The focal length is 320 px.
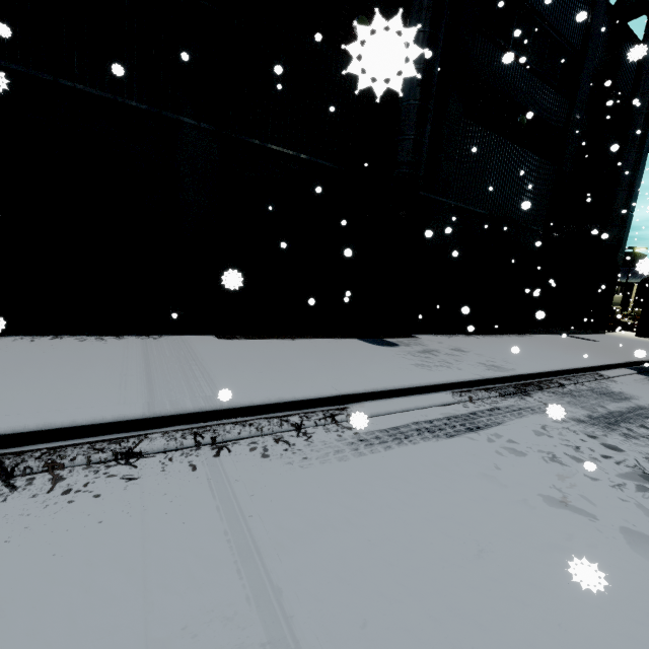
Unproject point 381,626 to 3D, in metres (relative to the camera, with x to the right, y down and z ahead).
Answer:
(0.35, 1.86, 2.00)

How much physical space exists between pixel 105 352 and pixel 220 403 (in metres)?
3.24

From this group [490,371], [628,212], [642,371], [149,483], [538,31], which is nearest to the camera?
[149,483]

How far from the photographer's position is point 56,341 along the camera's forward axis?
6355 mm

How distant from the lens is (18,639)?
173 cm

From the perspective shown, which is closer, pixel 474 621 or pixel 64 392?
pixel 474 621

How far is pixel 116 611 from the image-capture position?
1913mm

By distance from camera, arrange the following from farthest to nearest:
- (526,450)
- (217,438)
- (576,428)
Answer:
(576,428) > (526,450) > (217,438)

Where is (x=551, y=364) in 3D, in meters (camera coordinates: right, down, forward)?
(6.47, 1.14, 9.26)

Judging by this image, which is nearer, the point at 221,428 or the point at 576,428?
the point at 221,428

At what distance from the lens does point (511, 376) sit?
7.56 meters

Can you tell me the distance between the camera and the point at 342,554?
8.13 ft

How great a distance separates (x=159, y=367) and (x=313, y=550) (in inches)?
163

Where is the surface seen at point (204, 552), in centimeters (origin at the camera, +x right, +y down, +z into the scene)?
(-88, 166, 237)

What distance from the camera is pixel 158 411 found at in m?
3.83

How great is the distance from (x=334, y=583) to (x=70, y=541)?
6.32 ft

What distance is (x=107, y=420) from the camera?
356 cm

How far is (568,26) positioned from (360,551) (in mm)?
20525

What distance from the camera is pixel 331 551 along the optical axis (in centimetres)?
250

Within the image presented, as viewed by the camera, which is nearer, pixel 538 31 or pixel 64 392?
pixel 64 392

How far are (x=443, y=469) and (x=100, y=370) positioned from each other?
5.11 m

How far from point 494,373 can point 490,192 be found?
355 inches

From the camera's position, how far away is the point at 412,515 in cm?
298
